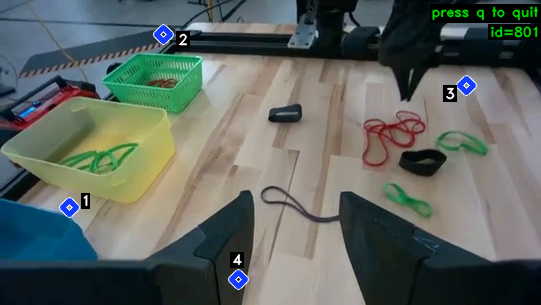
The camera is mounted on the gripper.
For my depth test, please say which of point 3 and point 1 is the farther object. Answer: point 3
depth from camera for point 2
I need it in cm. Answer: 298
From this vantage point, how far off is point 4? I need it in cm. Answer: 8
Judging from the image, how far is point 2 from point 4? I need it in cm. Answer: 341
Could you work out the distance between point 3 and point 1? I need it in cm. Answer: 65
